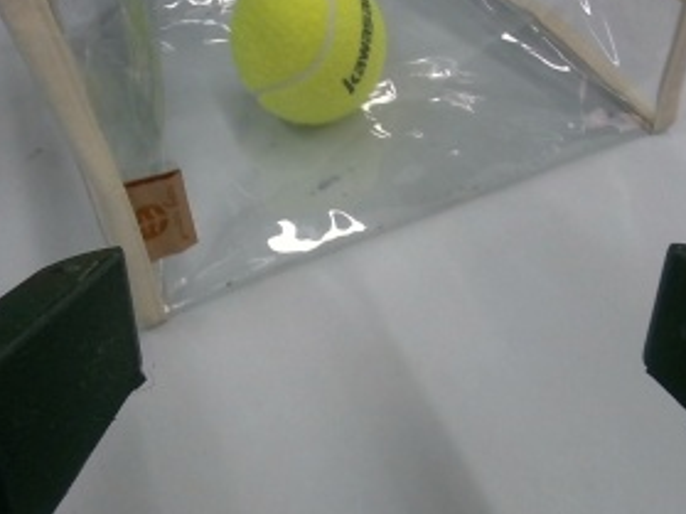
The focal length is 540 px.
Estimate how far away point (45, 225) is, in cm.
22.2
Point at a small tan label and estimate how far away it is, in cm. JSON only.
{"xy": [161, 210], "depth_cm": 16.6}
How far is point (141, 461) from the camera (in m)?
0.165
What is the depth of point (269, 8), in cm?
21.0
